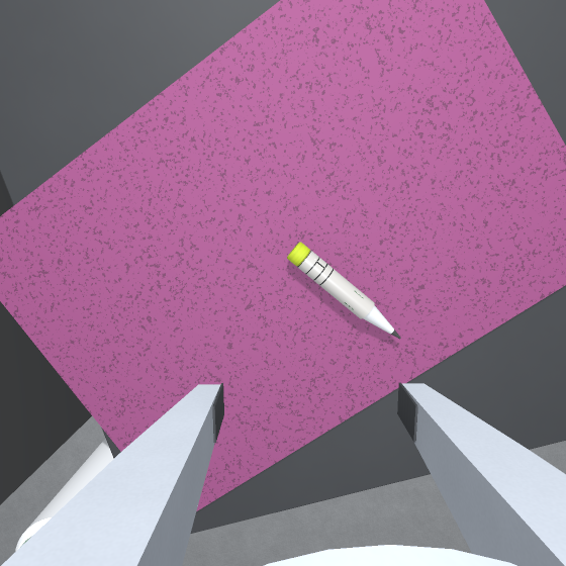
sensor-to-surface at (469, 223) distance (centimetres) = 29.4
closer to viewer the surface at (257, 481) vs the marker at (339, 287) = marker at (339, 287)
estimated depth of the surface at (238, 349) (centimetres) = 31.4
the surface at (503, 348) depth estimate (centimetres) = 31.1
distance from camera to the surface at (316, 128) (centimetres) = 28.6
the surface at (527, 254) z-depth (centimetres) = 29.6
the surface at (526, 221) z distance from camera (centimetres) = 29.2
